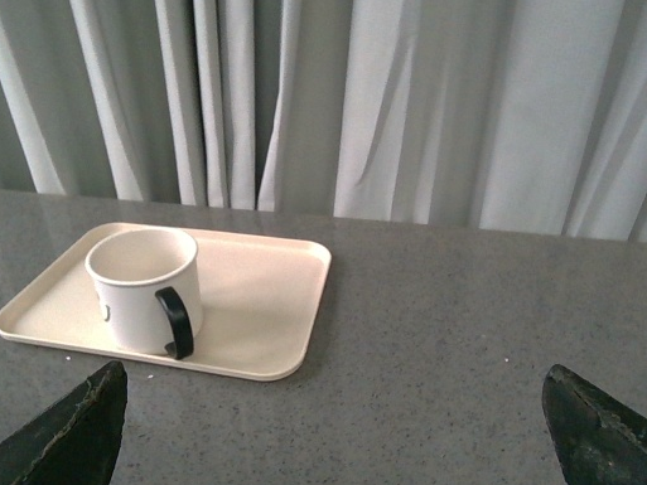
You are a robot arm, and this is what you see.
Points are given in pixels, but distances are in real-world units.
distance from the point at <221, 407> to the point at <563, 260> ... 43.6 cm
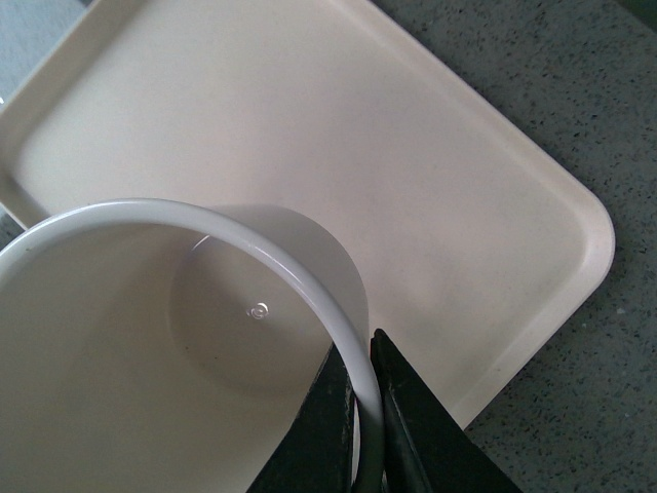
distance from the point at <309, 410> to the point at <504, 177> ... 19.2 cm
